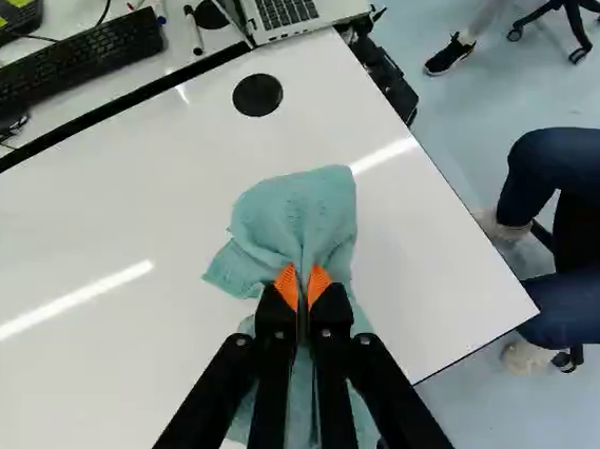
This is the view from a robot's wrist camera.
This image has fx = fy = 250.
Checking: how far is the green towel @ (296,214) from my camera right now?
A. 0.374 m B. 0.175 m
B. 0.175 m
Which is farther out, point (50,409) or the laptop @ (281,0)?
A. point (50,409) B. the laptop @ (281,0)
B. the laptop @ (281,0)
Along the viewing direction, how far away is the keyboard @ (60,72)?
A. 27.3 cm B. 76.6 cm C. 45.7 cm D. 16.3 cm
C. 45.7 cm
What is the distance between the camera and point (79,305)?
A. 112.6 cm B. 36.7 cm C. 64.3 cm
B. 36.7 cm
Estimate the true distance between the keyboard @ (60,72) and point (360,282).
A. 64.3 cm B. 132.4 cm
A. 64.3 cm
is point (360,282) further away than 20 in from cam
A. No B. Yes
A. No
